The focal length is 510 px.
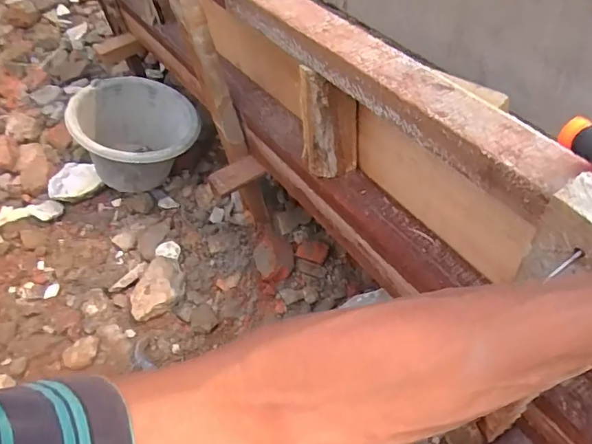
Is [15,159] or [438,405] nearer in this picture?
[438,405]

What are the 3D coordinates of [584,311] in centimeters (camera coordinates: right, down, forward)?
(14.6, 4.6, 26.1)

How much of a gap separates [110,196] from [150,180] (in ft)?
0.388

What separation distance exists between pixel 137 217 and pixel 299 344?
92.4 centimetres

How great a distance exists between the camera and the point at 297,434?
23.4 centimetres

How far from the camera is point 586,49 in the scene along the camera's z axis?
651 mm

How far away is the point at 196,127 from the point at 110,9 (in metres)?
0.420

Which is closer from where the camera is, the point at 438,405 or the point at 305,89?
the point at 438,405

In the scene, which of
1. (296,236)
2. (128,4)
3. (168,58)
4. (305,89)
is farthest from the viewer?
(128,4)

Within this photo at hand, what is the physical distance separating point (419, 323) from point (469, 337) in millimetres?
25

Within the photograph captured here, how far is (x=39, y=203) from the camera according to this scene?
1.160 meters

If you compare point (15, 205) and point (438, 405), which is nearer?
point (438, 405)

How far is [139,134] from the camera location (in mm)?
1159

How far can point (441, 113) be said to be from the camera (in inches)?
18.27

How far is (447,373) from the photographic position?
245mm

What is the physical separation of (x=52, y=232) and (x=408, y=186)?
0.775 m

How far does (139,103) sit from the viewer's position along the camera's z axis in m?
1.138

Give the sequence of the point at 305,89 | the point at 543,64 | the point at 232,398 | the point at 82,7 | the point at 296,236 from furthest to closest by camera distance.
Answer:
the point at 82,7 → the point at 296,236 → the point at 543,64 → the point at 305,89 → the point at 232,398

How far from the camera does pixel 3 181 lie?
123.7 cm

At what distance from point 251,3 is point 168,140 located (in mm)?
576

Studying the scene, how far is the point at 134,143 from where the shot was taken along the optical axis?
1169 mm

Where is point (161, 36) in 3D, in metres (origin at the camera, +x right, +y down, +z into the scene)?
(-0.292, -0.403, 1.114)

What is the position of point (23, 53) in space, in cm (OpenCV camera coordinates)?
(-86.0, -52.9, 162.0)
